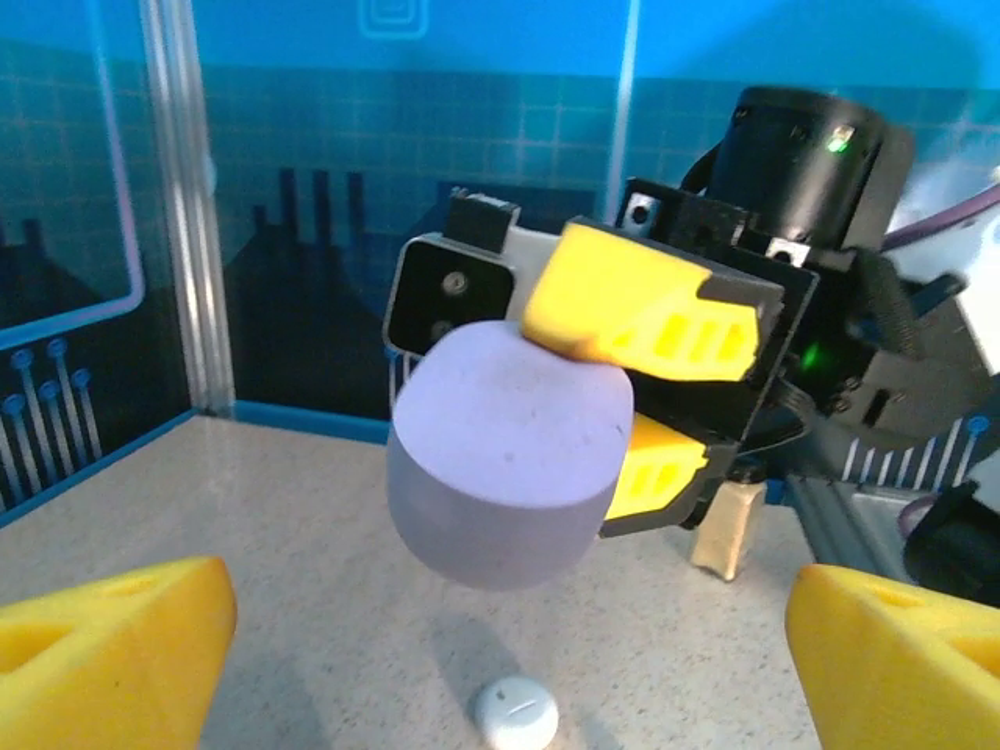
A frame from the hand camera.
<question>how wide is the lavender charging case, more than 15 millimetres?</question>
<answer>yes</answer>
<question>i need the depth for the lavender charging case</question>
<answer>94 millimetres</answer>
